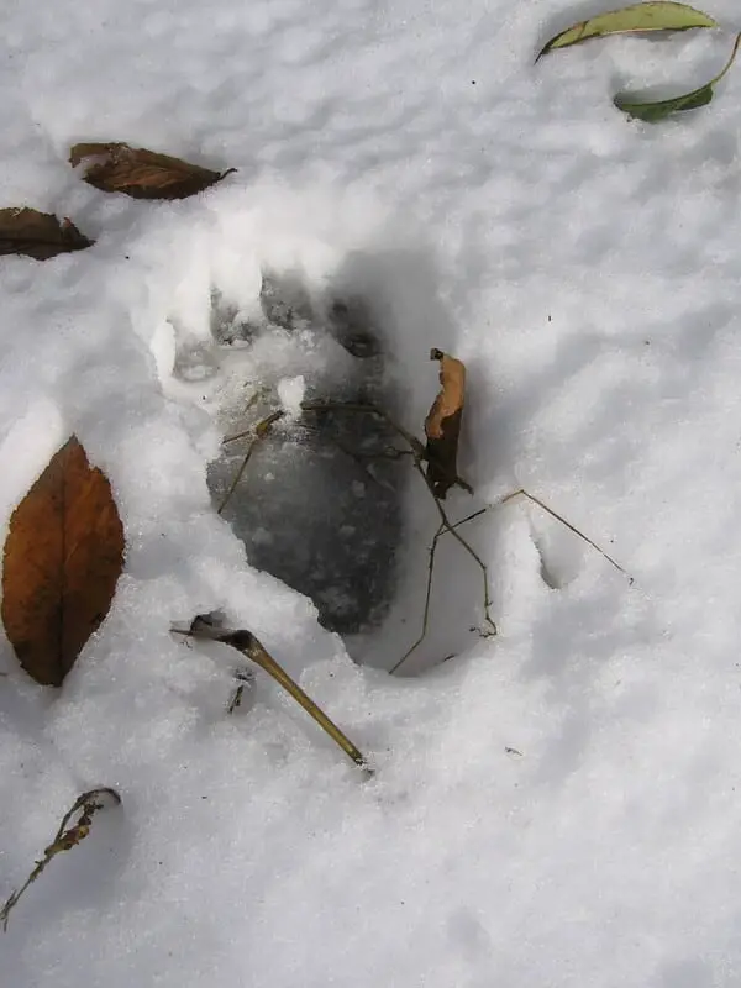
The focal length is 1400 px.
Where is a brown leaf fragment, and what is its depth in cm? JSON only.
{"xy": [141, 172], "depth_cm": 64.8}
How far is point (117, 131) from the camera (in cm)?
65.9
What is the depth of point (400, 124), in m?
0.666
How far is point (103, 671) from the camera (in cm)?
56.4
